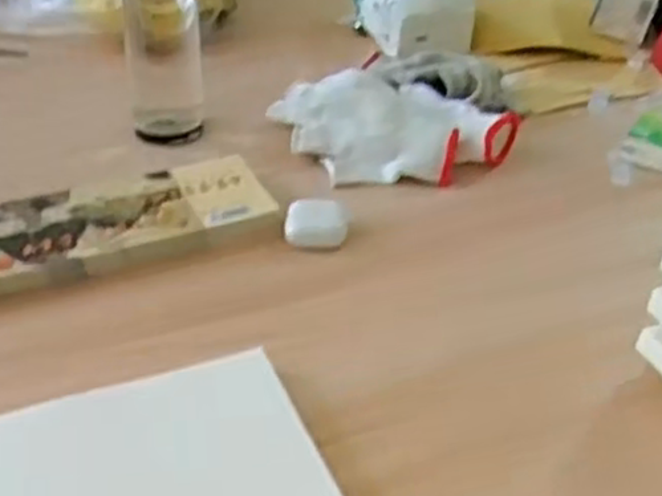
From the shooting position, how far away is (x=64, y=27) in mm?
1013

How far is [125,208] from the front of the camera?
701 millimetres

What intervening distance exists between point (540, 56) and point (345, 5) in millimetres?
250

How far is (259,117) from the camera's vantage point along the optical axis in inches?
33.94

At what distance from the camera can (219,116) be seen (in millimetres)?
865

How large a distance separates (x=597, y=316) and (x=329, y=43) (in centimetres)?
52.5

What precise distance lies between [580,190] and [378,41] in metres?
0.319

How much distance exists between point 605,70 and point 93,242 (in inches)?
23.41

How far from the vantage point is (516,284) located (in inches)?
26.77

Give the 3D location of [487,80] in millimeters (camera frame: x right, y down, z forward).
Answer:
(151, -162, 872)

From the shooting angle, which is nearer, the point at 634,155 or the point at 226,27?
the point at 634,155

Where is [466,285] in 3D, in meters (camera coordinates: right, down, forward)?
(0.102, 0.029, 0.682)

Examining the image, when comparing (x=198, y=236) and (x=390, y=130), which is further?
(x=390, y=130)

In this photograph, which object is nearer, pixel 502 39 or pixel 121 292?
pixel 121 292

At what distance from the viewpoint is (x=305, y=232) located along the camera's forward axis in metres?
0.704

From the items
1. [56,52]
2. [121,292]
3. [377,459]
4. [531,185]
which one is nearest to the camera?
[377,459]

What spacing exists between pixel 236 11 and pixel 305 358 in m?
0.595

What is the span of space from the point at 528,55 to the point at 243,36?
0.328 meters

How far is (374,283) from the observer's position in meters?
0.687

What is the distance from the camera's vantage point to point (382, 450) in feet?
1.784

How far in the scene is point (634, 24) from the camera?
1003 millimetres

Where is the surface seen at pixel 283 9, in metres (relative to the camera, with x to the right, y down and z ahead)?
(-0.059, -0.291, 1.105)

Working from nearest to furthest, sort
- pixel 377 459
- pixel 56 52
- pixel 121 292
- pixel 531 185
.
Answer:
pixel 377 459, pixel 121 292, pixel 531 185, pixel 56 52
